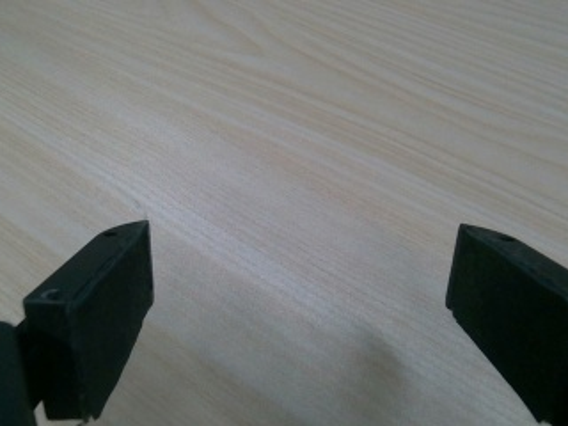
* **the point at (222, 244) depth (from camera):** 13.3 centimeters
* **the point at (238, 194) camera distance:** 14.5 centimeters
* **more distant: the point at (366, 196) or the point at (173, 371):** The point at (366, 196)
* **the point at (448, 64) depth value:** 20.4 centimeters
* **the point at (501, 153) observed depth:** 17.3 centimeters
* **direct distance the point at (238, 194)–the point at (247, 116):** 4.2 centimeters
